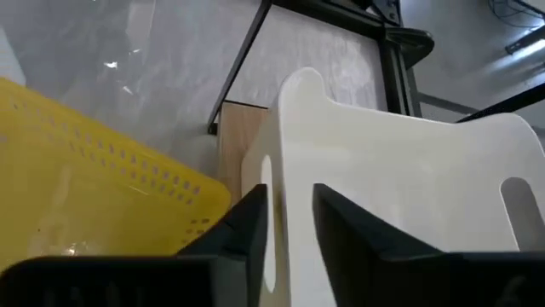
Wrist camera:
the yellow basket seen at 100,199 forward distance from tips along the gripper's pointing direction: 7 cm
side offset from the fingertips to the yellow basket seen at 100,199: left 13 cm
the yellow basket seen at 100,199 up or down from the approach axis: down
